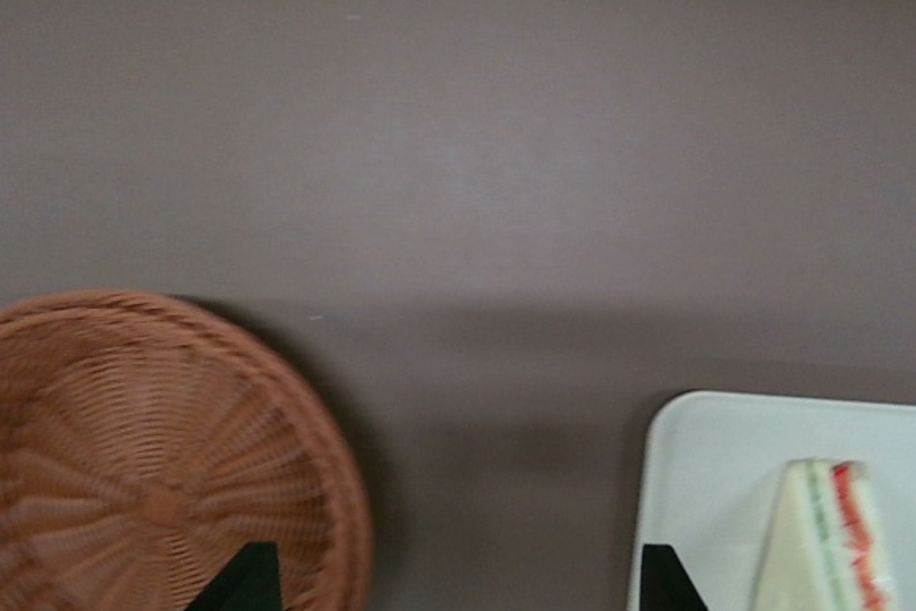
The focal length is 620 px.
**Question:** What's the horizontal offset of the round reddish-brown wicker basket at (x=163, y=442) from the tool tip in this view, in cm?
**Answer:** left: 21.5 cm

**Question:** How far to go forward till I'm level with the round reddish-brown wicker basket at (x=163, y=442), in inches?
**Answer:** roughly 9.3 in

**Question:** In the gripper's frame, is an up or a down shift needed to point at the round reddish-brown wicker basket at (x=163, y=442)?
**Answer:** down

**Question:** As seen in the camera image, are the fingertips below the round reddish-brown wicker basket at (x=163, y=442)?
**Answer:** yes

